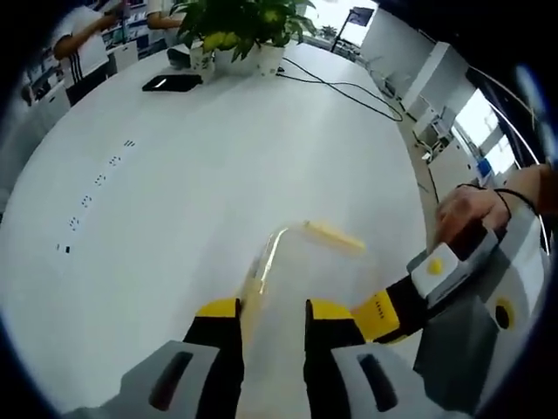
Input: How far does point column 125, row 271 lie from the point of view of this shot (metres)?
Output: 0.157
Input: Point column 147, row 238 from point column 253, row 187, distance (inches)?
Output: 6.0
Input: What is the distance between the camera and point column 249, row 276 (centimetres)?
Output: 19.3
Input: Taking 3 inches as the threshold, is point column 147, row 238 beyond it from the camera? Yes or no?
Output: Yes
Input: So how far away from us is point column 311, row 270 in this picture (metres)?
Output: 0.212
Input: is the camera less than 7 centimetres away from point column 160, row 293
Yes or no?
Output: No
